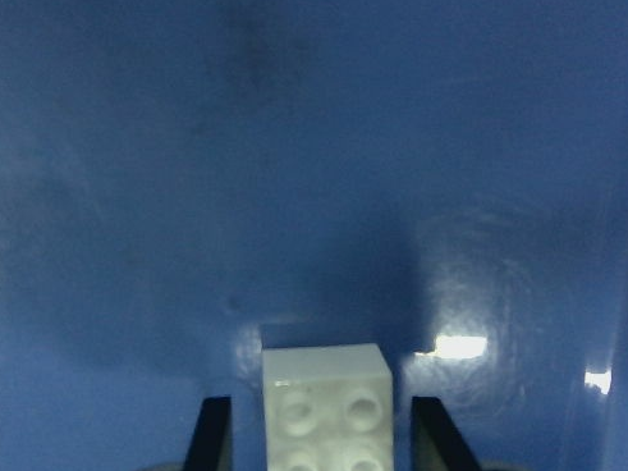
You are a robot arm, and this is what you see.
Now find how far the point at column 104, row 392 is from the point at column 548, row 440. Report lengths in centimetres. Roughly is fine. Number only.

13

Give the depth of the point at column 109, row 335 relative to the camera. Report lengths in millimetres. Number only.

163

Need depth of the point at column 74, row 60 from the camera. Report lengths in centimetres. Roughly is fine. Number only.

15

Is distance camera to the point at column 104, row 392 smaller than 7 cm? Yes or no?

No.

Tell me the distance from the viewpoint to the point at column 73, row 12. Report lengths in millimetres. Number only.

144

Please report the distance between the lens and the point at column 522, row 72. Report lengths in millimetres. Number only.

157

